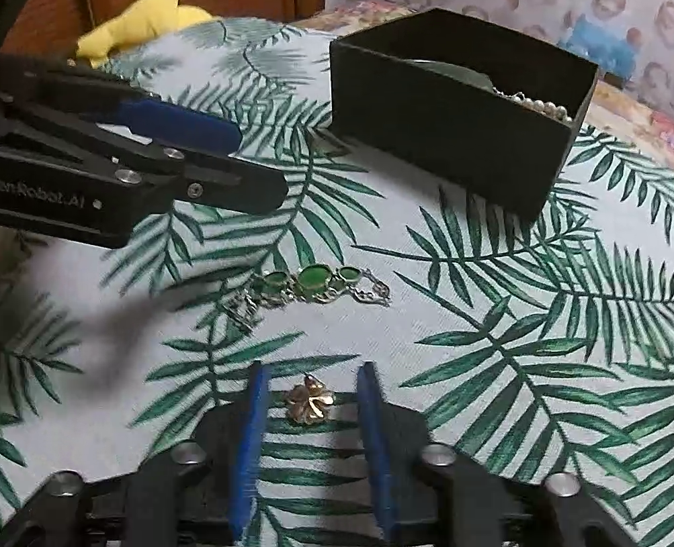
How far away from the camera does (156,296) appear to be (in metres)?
0.159

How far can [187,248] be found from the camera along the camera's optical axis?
0.575 feet

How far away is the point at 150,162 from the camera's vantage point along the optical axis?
106 mm

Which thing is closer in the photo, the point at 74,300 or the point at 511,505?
the point at 511,505

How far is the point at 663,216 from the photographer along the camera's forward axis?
0.643 feet

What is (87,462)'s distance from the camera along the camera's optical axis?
113 millimetres

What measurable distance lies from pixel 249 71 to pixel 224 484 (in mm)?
307

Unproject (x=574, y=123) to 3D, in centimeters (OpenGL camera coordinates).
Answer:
(10.1, 6.3, -14.5)

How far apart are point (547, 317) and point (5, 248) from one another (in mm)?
273

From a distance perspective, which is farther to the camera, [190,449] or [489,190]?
[489,190]

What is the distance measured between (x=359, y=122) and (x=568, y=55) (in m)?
0.154

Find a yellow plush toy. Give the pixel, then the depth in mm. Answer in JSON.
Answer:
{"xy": [132, 21], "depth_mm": 558}

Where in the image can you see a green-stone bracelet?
(314,283)

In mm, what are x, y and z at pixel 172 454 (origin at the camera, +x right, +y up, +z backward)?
(-34, -38, -77)

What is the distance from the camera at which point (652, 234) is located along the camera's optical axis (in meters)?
0.186

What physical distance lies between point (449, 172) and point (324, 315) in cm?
10.2

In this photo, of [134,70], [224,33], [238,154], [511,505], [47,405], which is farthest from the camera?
[224,33]

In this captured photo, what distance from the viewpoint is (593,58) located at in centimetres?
139.9

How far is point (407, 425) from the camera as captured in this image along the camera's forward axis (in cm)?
9.5
